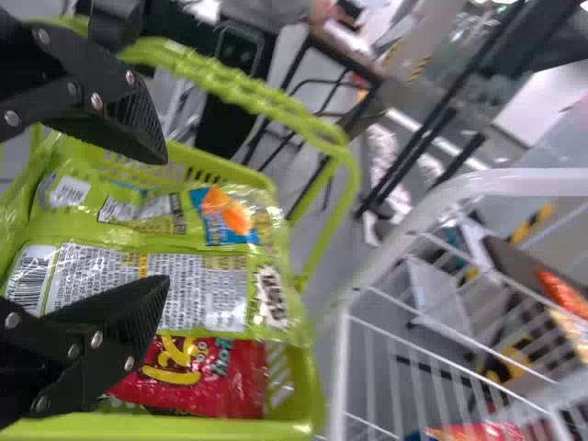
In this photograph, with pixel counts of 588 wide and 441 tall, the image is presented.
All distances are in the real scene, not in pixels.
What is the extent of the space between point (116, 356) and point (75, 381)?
0.059ft

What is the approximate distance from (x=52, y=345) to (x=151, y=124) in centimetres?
9.4

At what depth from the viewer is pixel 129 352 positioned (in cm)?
13.4

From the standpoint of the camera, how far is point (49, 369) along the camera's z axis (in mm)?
109

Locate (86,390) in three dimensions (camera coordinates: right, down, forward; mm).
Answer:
(-68, 55, 115)

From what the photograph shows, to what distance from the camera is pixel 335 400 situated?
25.6 centimetres

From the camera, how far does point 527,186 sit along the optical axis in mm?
246

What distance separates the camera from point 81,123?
0.129m

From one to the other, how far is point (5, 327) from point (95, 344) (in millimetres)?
33

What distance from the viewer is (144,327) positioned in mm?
143

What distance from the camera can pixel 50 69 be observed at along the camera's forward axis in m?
0.112

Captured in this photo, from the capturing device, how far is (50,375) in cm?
10.7

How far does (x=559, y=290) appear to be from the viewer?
3.334 feet

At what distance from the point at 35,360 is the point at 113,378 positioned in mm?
29

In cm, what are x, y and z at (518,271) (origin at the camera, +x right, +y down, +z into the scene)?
(67.4, 16.3, 109.8)

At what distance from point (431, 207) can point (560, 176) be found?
8.4 cm

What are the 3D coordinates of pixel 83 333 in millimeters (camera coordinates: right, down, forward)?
(-67, 36, 112)
